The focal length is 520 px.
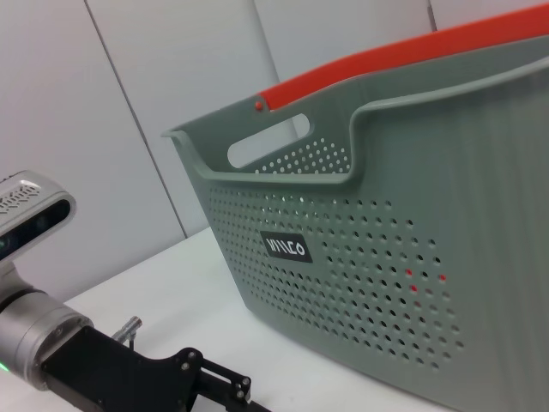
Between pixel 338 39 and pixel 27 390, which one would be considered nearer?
pixel 27 390

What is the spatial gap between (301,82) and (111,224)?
1.247ft

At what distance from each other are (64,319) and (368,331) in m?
0.209

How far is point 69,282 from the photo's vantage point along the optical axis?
0.761 metres

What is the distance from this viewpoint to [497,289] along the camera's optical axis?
0.249 meters

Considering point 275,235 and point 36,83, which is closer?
point 275,235

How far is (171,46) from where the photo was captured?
30.95 inches

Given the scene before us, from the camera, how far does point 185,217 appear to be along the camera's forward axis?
0.834 m

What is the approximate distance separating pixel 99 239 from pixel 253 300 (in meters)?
0.384

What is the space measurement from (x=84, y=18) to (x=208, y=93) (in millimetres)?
203

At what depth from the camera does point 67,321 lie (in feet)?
1.201

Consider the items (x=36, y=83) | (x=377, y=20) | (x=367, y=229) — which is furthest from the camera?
(x=36, y=83)

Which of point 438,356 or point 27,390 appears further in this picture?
point 27,390

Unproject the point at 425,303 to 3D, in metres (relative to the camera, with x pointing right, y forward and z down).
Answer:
(0.080, 0.286, 0.052)

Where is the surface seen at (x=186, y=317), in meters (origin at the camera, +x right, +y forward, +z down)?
(-0.101, 0.566, 0.119)

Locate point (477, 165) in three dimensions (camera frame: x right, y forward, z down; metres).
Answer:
(0.085, 0.225, -0.018)

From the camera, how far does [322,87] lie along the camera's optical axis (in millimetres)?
581

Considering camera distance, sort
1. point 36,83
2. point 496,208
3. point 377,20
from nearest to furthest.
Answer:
point 496,208, point 377,20, point 36,83

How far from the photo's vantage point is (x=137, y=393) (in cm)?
32.9

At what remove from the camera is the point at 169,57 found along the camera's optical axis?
0.787 meters

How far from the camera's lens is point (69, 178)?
2.436ft

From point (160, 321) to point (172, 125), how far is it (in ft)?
1.120

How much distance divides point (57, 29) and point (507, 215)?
67.1 cm
